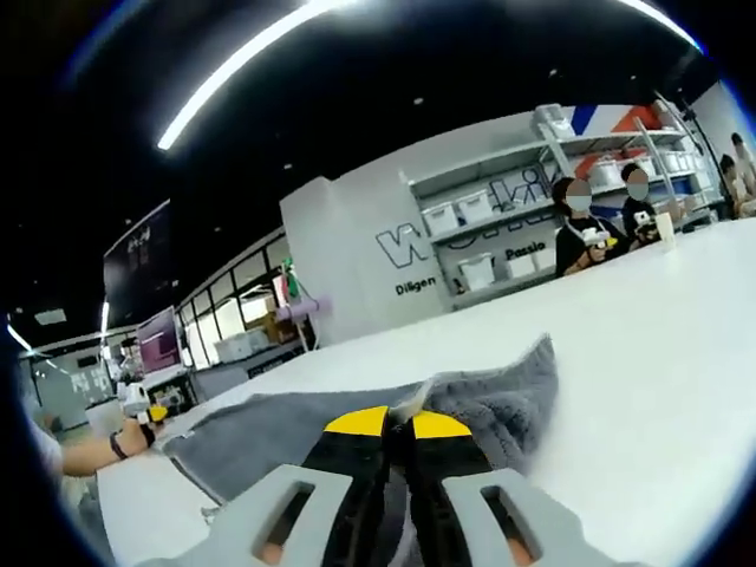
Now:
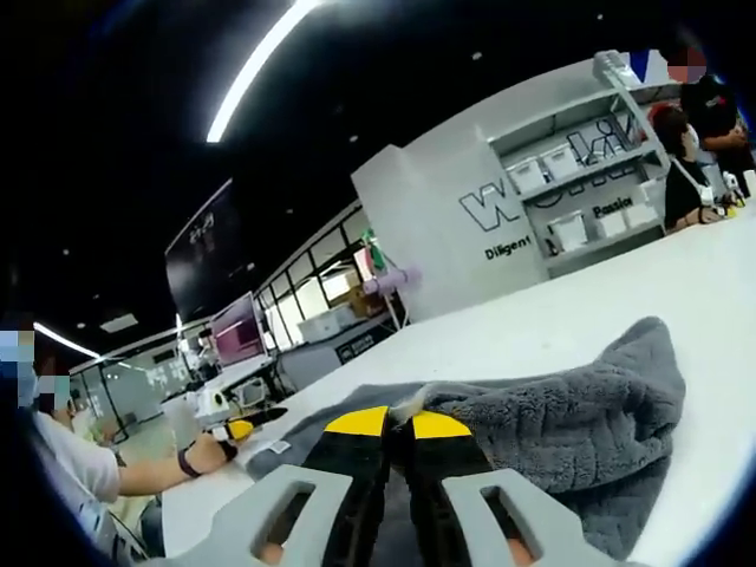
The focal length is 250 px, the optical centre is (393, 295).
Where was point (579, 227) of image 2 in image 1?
[487, 268]
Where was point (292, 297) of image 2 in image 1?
[211, 315]
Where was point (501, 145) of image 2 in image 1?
[422, 188]
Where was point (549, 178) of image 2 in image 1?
[463, 222]
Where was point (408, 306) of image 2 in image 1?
[318, 333]
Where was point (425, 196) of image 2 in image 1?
[345, 230]
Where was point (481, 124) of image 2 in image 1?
[405, 167]
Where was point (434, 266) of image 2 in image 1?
[345, 298]
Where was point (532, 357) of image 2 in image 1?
[390, 375]
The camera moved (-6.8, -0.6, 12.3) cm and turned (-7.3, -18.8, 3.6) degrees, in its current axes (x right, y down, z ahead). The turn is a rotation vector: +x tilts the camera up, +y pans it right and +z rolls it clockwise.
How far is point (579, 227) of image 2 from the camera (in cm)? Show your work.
Same point in image 1: (487, 268)
Lens distortion: too large to triangulate
Estimated depth ≈ 159.9 cm
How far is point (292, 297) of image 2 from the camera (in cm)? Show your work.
Same point in image 1: (211, 315)
Lens distortion: too large to triangulate
Estimated depth ≈ 540.0 cm
